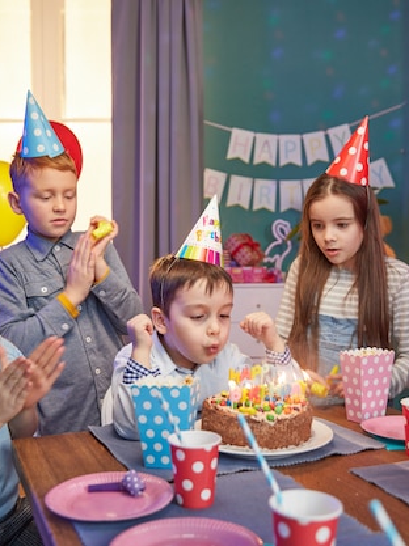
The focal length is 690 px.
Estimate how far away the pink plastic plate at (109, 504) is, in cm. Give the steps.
Opposite edges: (44, 499), (174, 494)
Actual size ~ 21.7 cm
Size in pixels = sqrt((174 - 44)**2 + (499 - 494)**2) = 130 px
Depth = focal length * actual size / size in pixels = 690 * 21.7 / 130 = 115.2 cm
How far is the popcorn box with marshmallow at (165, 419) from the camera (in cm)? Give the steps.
Opposite edges: (164, 376), (164, 470)
Actual size ~ 17.8 cm
Size in pixels = 470 - 376 = 94 px
Depth = focal length * actual size / size in pixels = 690 * 17.8 / 94 = 130.7 cm
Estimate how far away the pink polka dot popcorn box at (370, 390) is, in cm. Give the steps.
Opposite edges: (361, 348), (361, 422)
Actual size ~ 17.8 cm
Size in pixels = 422 - 348 = 74 px
Depth = focal length * actual size / size in pixels = 690 * 17.8 / 74 = 166.0 cm
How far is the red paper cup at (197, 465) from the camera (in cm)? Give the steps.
Opposite edges: (194, 430), (194, 509)
Actual size ~ 12.8 cm
Size in pixels = 509 - 430 = 79 px
Depth = focal length * actual size / size in pixels = 690 * 12.8 / 79 = 111.8 cm
